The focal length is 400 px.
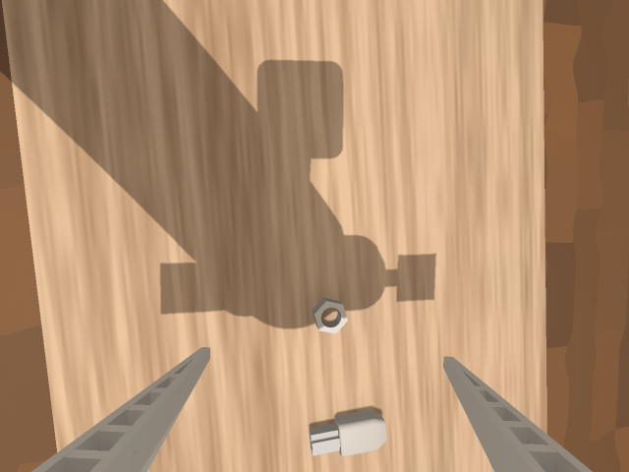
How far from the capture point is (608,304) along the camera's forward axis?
0.814 feet

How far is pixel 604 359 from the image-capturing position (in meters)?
0.251

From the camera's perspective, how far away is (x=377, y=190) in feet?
0.708

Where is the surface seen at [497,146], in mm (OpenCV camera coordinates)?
(105, -51, 226)

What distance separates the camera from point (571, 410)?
0.818 ft

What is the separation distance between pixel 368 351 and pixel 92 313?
144 millimetres

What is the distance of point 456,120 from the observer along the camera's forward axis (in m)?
0.221

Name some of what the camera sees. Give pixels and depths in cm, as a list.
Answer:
- plug [349,435]: 21.0 cm
- nut [336,323]: 21.2 cm

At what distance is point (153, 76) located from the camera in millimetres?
192

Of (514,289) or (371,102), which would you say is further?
(514,289)

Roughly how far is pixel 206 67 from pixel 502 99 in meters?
0.163

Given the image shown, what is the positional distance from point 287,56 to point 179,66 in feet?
0.176

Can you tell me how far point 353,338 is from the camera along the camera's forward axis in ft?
0.721

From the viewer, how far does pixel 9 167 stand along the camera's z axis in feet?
0.605

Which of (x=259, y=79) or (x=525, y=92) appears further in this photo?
(x=525, y=92)

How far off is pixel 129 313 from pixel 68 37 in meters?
0.133

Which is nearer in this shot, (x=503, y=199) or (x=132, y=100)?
(x=132, y=100)

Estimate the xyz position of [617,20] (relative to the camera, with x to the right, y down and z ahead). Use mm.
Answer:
(179, -128, 234)
